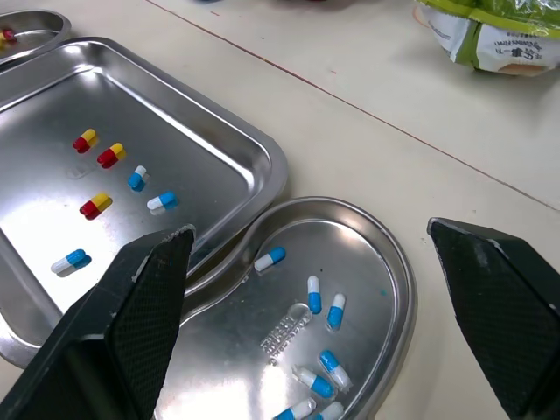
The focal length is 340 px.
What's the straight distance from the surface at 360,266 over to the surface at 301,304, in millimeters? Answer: approximately 44 mm
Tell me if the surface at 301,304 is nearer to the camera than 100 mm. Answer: no
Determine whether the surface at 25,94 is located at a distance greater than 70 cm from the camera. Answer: no
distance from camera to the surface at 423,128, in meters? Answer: approximately 0.292 m
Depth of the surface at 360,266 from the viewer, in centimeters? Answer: approximately 21.5 cm
